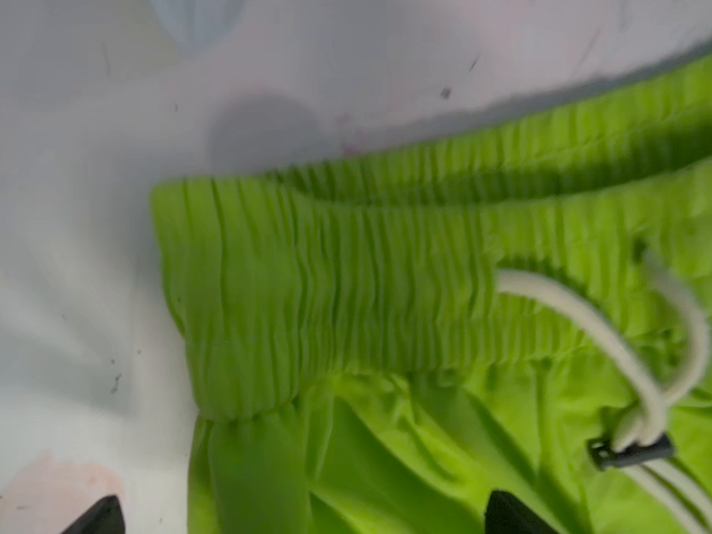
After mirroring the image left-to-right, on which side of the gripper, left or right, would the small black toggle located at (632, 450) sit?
left

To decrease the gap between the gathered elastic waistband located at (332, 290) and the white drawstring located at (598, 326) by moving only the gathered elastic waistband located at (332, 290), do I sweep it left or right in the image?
right

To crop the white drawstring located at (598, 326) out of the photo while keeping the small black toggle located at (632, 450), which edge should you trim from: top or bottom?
top

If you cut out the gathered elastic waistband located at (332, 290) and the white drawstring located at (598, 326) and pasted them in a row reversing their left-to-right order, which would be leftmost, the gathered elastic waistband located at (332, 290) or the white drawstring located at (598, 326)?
the white drawstring

